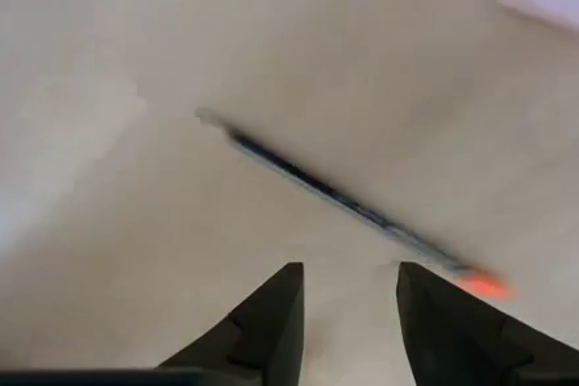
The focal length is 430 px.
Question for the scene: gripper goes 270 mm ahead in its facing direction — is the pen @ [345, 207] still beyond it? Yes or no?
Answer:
no
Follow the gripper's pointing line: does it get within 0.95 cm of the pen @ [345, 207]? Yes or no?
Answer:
no
